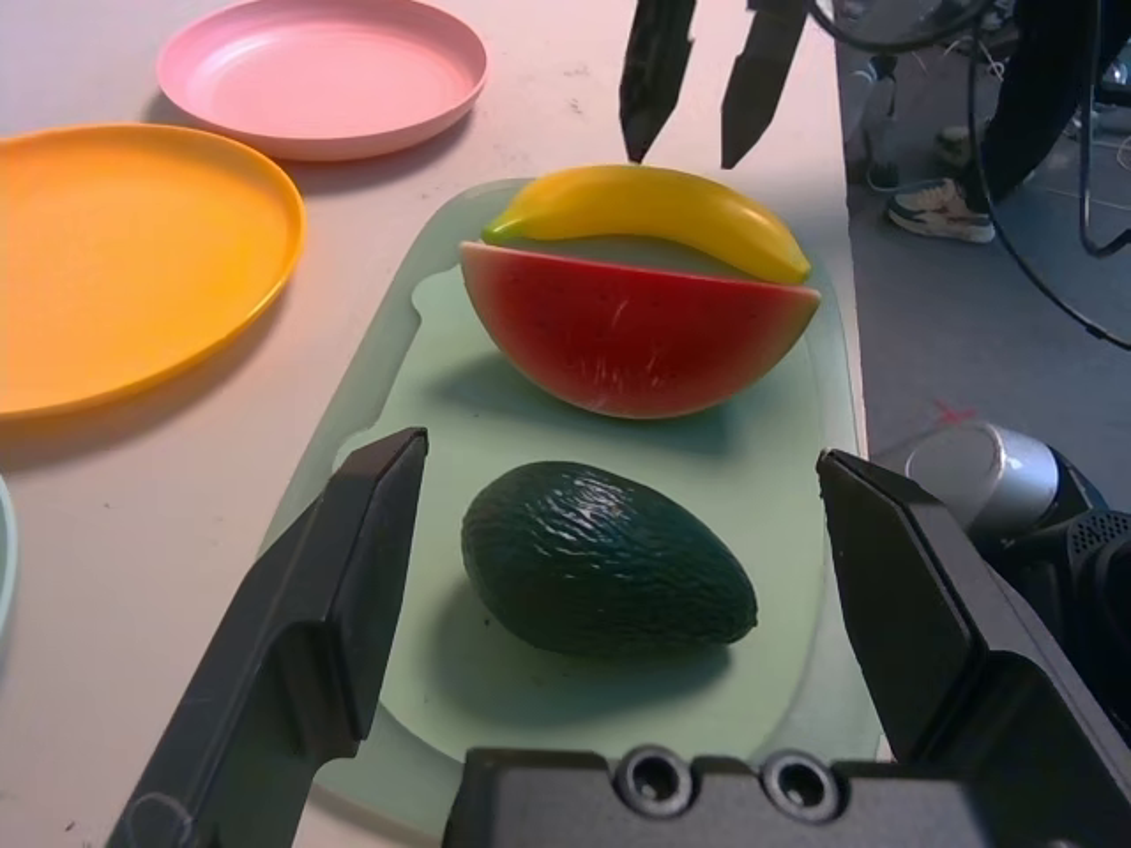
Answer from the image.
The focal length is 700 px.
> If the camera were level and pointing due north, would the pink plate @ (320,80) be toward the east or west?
west
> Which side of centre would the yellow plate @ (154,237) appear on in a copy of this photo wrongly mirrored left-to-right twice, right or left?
left
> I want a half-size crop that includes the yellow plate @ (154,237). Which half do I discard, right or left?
right
